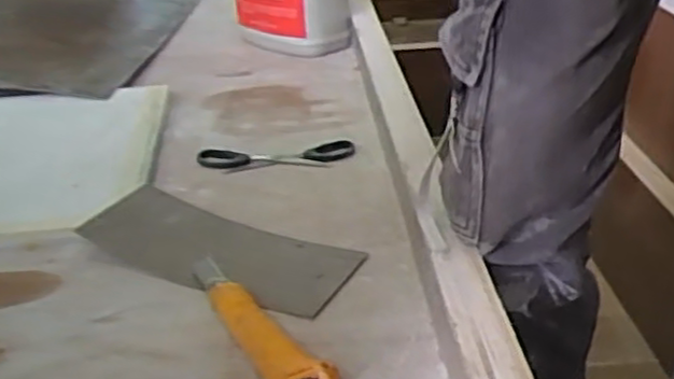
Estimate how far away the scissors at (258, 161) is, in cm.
76.4
